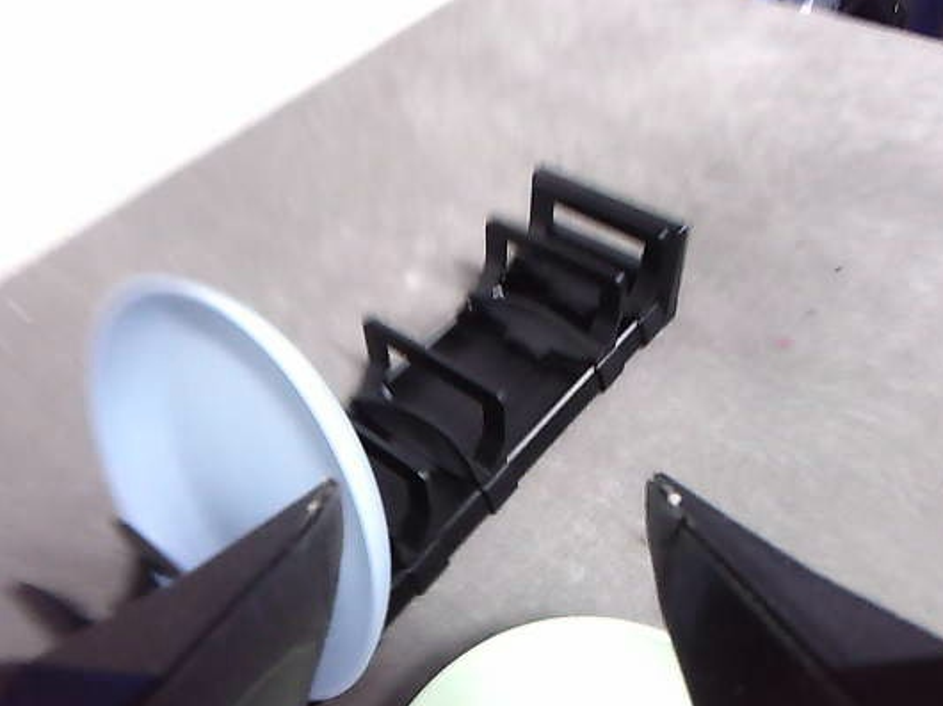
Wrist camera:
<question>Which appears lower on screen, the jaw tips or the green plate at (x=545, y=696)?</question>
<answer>the green plate at (x=545, y=696)</answer>
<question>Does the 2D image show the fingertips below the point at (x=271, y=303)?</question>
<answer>yes</answer>
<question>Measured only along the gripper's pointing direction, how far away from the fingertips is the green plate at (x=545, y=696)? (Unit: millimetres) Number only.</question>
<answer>190</answer>
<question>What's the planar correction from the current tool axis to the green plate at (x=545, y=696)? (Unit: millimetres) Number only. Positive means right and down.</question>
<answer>[+23, +225]</answer>
